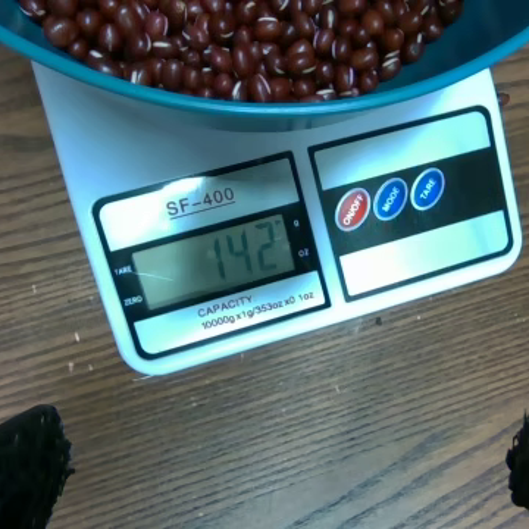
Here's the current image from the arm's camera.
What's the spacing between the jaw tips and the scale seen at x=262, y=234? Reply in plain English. Roughly 0.082 m.
